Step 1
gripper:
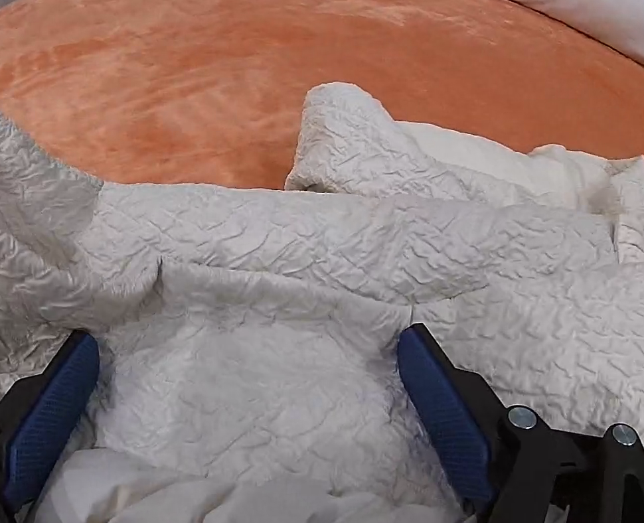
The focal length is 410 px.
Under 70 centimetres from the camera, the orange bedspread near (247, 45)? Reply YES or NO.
YES.
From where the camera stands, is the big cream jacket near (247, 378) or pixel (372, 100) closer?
The big cream jacket near (247, 378).
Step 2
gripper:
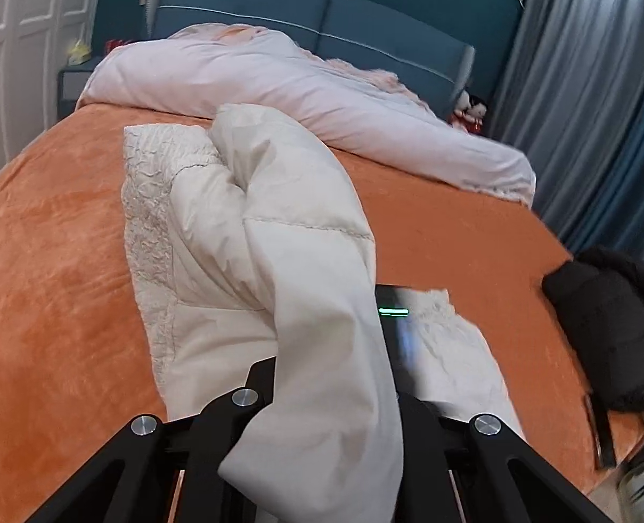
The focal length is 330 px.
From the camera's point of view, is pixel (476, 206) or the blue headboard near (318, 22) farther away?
The blue headboard near (318, 22).
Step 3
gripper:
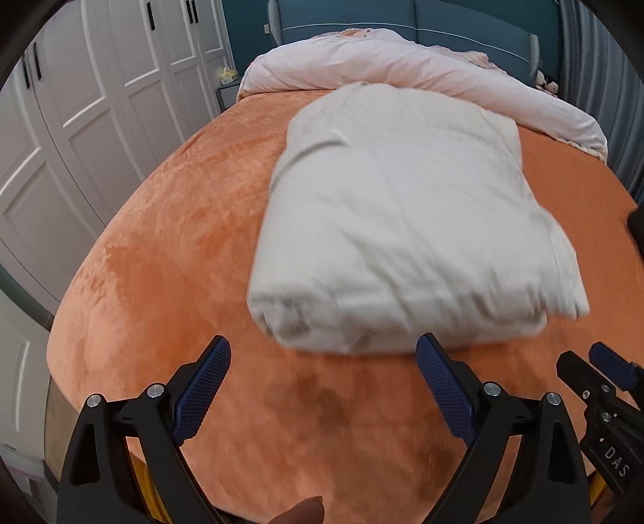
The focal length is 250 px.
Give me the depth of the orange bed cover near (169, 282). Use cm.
25.7 centimetres.
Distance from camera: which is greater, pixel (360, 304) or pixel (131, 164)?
Pixel (131, 164).
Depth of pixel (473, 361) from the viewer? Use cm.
17.5 centimetres.
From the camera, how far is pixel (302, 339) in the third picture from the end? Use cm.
11.7 centimetres.
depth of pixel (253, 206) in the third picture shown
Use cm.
33.0 centimetres.
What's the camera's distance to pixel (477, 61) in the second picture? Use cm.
174.6 centimetres.
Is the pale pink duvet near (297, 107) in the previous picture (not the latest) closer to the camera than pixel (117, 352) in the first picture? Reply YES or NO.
NO.
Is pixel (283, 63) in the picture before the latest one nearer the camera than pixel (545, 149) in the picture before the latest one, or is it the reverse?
Pixel (283, 63) in the picture before the latest one.
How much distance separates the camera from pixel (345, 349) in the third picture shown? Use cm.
16.6 centimetres.
